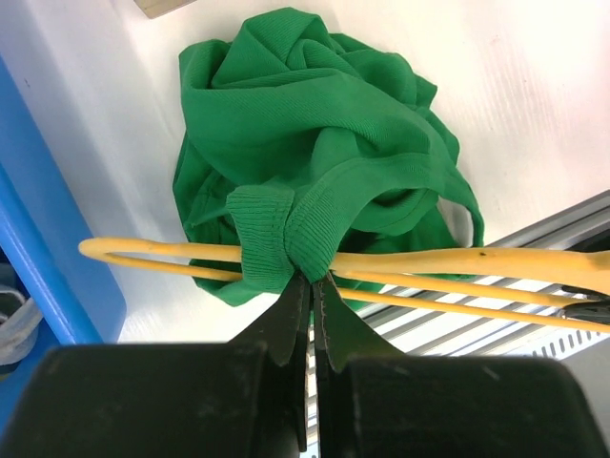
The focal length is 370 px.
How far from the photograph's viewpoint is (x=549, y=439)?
0.03 metres

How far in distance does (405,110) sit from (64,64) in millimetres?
250

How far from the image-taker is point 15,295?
0.25 metres

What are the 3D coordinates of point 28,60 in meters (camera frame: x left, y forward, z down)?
(0.206, 0.269, -0.123)

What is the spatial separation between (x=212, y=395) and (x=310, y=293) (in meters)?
0.09

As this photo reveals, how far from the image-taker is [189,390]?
31mm

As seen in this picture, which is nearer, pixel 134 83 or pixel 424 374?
pixel 424 374

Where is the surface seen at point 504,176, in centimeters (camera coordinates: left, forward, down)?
(-18.1, 34.4, -5.0)

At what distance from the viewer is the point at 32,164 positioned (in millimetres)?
244

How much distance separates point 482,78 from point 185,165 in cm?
26.0

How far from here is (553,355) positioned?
39.4 centimetres

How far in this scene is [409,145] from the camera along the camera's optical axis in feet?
0.74

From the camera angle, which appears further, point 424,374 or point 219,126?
point 219,126

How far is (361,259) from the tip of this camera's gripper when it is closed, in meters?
0.02

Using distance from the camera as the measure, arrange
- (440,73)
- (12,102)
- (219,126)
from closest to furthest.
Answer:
(219,126), (12,102), (440,73)

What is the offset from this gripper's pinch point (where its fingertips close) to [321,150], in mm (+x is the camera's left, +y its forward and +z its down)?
(-5, 47, -61)

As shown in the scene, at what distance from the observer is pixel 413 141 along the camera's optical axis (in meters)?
0.23

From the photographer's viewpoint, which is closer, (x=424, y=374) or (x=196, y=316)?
(x=424, y=374)

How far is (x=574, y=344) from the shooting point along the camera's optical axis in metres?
0.40

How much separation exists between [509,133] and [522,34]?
8.2 cm

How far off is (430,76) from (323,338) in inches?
11.65

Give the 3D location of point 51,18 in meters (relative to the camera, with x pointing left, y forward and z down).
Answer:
(0.186, 0.266, -0.152)

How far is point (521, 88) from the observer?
328 mm

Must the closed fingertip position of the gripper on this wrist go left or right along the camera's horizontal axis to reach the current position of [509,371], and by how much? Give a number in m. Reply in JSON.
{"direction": "right", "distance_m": 0.016}

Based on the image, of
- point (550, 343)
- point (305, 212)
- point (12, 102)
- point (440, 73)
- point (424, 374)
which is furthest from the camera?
point (550, 343)

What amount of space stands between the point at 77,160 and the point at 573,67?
430 mm

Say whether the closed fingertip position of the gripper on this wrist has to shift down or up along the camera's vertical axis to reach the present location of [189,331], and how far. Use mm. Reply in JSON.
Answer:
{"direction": "down", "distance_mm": 72}
